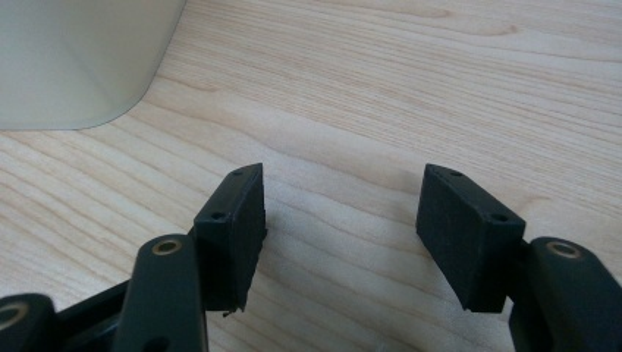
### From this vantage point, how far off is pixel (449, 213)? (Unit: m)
0.078 metres

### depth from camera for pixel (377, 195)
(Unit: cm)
11.6 centimetres

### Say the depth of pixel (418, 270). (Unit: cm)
10.3 centimetres

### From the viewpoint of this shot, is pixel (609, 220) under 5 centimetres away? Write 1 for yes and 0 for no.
0

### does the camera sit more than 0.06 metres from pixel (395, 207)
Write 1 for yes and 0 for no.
1

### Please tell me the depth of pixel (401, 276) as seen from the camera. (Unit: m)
0.102 metres

